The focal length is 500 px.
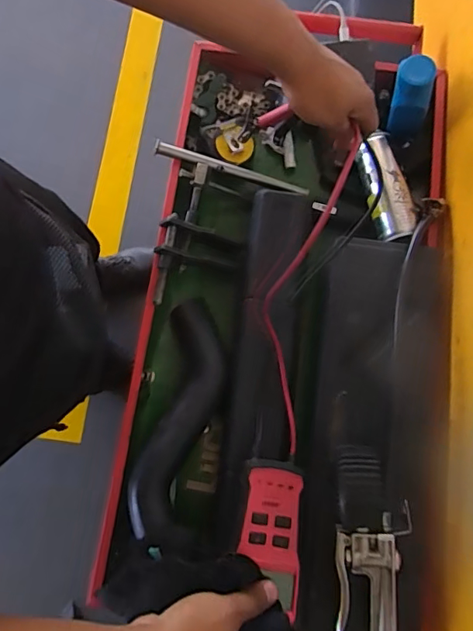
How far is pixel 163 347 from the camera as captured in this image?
0.643 m

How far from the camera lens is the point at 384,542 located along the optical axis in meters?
0.508

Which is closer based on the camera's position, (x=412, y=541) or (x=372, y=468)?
(x=372, y=468)

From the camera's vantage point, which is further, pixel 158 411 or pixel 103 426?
pixel 103 426

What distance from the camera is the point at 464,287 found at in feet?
1.827

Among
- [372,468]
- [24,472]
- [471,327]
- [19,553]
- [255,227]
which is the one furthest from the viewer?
[24,472]

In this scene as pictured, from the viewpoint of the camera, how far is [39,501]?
1.041m

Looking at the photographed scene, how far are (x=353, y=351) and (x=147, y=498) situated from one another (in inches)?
10.87

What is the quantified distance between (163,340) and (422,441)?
320 millimetres

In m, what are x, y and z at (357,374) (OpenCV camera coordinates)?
(0.134, 0.063, 0.570)

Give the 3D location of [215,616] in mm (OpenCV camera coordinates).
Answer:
(-19, 255, 455)

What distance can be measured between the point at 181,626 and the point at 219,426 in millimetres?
234

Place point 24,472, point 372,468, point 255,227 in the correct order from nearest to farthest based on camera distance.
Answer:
point 372,468 → point 255,227 → point 24,472

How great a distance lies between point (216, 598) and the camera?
1.544ft

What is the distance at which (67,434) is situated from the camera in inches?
49.96

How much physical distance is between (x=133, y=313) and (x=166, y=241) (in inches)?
28.75

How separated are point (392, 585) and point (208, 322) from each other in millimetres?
325

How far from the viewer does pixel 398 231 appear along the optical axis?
60.2cm

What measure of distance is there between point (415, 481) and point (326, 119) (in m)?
0.368

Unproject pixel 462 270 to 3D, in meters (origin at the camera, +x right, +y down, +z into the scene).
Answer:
(0.252, -0.051, 0.561)

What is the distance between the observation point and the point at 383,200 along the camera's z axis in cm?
60.5

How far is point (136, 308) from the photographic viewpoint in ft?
4.243

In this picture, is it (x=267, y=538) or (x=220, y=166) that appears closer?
(x=267, y=538)
